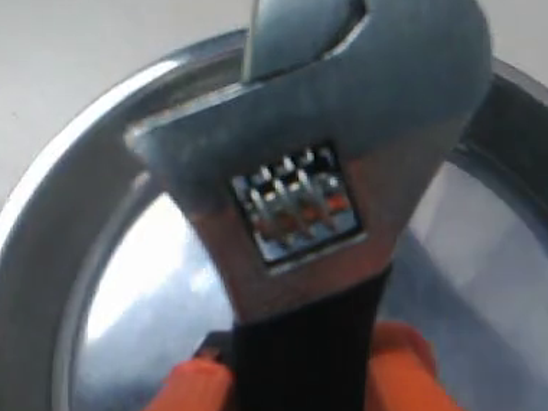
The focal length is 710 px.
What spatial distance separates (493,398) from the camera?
0.787ft

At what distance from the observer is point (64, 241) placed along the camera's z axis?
0.27 meters

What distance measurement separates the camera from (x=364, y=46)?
0.09 meters

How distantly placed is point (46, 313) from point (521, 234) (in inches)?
6.88

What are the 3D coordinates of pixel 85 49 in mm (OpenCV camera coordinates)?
(-84, -70, 323)

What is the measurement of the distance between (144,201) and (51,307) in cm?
5.3

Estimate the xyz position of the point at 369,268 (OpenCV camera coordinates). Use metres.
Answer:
(0.015, 0.010, 0.107)

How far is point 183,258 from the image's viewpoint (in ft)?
0.89

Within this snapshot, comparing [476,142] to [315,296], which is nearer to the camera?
[315,296]

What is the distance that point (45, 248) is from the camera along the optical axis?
0.26 metres

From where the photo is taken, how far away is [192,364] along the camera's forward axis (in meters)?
0.10

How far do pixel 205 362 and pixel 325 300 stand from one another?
20mm

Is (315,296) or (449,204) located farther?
(449,204)

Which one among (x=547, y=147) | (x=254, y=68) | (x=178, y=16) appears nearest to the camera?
(x=254, y=68)

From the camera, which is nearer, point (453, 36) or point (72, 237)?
point (453, 36)

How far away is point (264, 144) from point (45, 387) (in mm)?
191

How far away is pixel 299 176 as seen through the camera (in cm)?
9.8

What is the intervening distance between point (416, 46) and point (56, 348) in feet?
0.68

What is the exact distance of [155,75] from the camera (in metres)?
0.27

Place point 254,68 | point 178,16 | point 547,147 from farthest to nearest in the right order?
point 178,16
point 547,147
point 254,68

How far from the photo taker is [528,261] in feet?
0.83

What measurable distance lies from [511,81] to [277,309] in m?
0.17

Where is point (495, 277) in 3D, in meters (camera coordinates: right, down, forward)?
(0.080, 0.026, 0.256)
